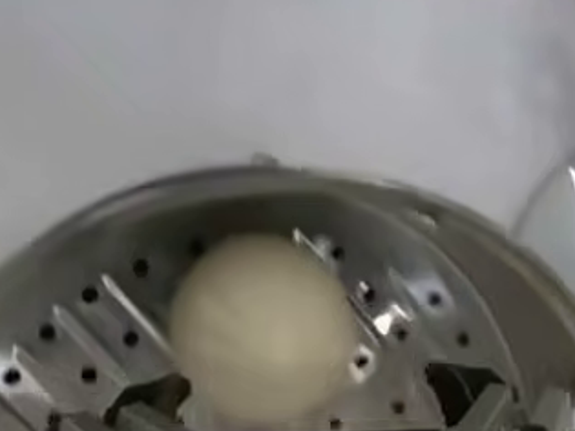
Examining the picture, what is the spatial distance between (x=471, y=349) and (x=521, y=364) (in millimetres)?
23

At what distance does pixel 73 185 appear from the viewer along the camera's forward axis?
1.254 feet

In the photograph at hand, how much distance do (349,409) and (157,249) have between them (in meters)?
0.116

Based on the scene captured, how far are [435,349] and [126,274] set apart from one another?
146 millimetres

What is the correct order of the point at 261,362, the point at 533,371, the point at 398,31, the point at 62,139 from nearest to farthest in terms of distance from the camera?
the point at 261,362 < the point at 533,371 < the point at 62,139 < the point at 398,31

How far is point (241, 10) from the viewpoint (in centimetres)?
39.8

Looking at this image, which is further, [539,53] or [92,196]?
[539,53]

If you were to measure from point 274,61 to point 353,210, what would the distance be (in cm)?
17.5

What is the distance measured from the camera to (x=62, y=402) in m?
0.246

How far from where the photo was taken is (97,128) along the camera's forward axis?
38.3 centimetres

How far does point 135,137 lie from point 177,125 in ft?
0.092

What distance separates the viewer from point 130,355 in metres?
0.251

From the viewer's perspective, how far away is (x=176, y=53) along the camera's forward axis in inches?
15.36

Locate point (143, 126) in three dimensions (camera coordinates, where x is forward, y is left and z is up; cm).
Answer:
(38.9, 9.3, 5.7)

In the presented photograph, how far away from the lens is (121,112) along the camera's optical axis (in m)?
0.385

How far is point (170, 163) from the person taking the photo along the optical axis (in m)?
0.395

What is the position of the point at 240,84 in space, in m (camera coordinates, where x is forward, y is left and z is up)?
(0.400, 0.032, 0.086)

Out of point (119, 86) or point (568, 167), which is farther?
point (568, 167)

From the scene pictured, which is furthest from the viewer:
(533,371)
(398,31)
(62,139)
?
(398,31)

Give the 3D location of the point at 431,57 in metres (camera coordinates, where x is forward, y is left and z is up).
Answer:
(0.429, -0.101, 0.110)

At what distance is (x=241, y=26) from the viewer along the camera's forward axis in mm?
398

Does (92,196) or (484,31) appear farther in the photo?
(484,31)

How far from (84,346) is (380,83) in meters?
0.271
